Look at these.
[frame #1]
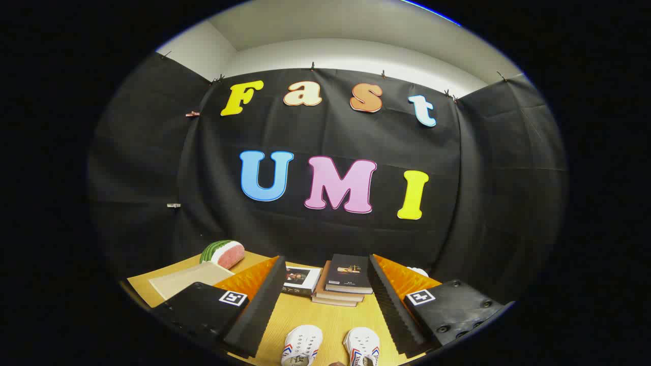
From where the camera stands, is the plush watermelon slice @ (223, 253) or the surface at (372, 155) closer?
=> the plush watermelon slice @ (223, 253)
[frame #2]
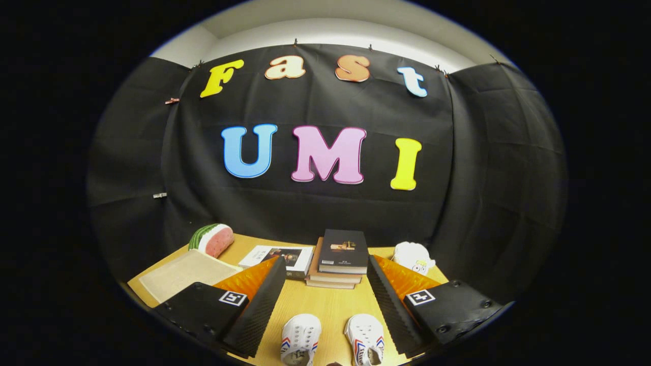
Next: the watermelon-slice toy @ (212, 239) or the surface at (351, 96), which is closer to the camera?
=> the watermelon-slice toy @ (212, 239)
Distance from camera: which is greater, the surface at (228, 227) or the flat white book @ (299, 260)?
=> the surface at (228, 227)
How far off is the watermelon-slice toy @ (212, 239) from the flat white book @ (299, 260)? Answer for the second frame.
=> approximately 38.1 cm
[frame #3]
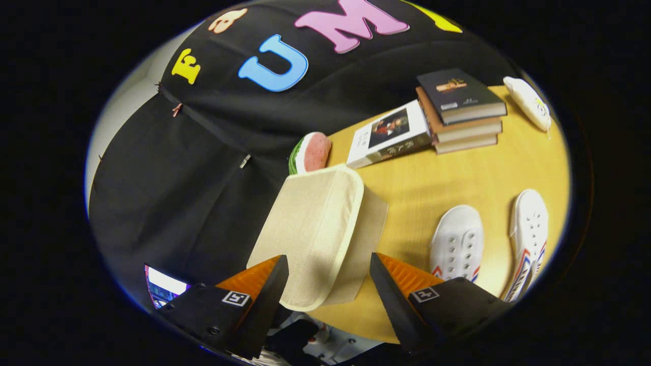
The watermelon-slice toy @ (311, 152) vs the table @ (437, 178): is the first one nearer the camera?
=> no
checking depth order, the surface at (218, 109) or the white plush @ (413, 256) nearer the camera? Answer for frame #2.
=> the white plush @ (413, 256)
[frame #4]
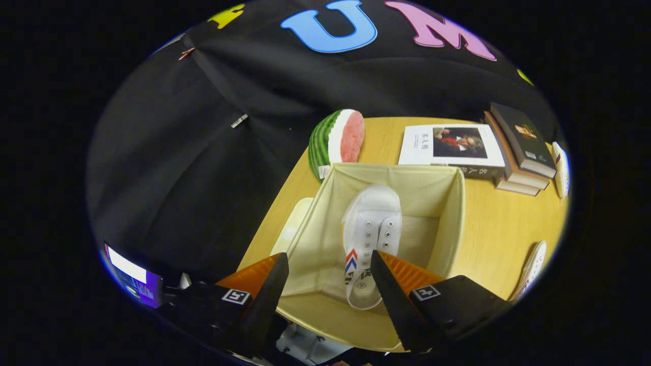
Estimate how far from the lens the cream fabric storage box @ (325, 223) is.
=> approximately 28.2 cm
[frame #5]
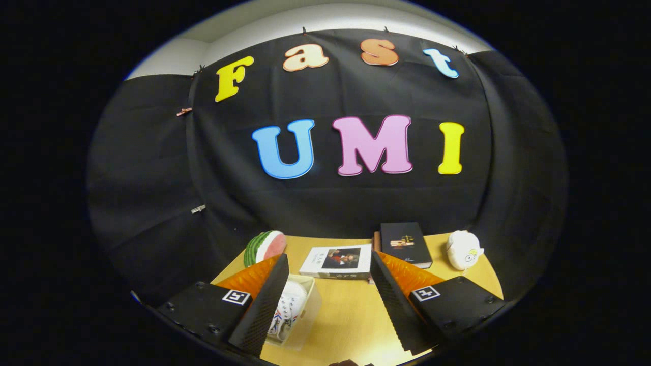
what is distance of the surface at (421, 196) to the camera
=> approximately 80.6 cm
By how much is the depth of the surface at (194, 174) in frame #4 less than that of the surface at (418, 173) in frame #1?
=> 24.6 cm
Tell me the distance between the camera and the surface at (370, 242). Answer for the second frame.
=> approximately 92.8 cm
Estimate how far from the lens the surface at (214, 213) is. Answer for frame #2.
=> approximately 85.6 cm
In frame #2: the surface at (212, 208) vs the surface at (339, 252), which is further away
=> the surface at (212, 208)
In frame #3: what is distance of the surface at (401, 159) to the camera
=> approximately 42.1 cm
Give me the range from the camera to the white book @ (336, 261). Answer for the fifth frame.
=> approximately 58.5 cm
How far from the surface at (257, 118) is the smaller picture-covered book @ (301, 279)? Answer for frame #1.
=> approximately 105.6 cm
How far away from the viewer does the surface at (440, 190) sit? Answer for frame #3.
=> approximately 30.1 cm
